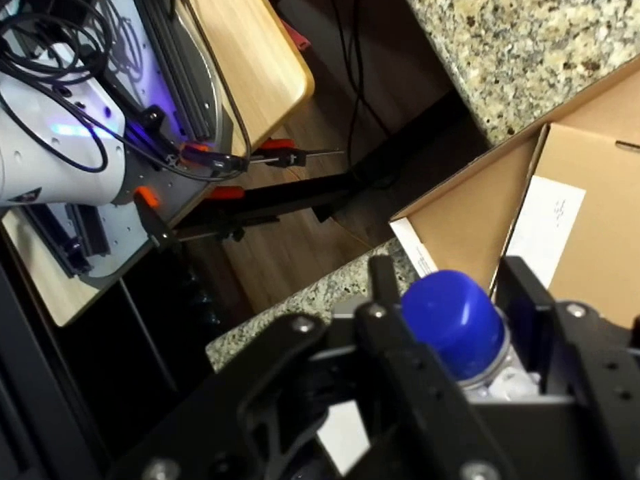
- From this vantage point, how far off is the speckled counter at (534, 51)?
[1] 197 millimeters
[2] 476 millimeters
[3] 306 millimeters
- [2] 476 millimeters
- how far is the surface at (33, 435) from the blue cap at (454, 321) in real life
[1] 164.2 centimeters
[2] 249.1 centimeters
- [1] 164.2 centimeters
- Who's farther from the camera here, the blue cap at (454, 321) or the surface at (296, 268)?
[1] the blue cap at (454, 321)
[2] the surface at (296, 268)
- [2] the surface at (296, 268)
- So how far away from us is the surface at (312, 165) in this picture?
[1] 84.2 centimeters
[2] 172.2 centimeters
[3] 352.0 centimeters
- [2] 172.2 centimeters
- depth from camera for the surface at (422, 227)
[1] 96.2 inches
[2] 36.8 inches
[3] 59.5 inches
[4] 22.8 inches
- [4] 22.8 inches
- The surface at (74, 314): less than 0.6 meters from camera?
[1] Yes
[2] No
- [2] No
